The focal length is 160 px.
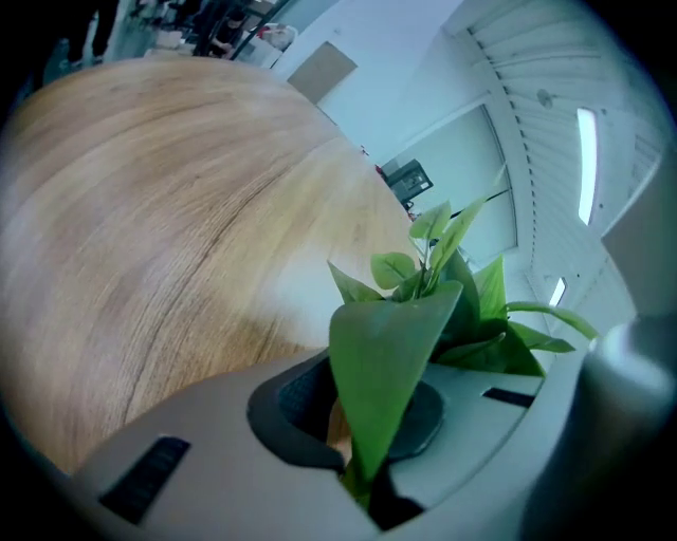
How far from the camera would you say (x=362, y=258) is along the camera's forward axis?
0.292m

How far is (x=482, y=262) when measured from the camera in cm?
352.5

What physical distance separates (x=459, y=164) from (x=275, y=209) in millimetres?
3476

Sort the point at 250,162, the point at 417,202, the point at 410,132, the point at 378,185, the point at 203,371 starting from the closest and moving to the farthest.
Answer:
the point at 203,371, the point at 250,162, the point at 378,185, the point at 410,132, the point at 417,202

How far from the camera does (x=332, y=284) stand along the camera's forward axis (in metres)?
0.210

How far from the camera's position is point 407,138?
1.984 m

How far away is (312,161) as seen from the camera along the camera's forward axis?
0.302 meters

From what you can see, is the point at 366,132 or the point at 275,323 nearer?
the point at 275,323

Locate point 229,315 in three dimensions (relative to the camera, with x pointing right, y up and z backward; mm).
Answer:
(-88, -38, -111)

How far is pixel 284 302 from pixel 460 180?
3.640m

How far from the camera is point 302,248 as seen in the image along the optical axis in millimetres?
194

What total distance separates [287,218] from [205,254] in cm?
10.8

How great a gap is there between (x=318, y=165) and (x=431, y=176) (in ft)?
10.284

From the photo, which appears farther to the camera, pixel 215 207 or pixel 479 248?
pixel 479 248

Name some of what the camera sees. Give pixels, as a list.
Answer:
- big leaf (386, 359)

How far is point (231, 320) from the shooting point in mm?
111

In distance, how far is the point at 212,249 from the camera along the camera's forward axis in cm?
11.8

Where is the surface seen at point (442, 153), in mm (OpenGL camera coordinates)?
(1800, 1984, -2093)
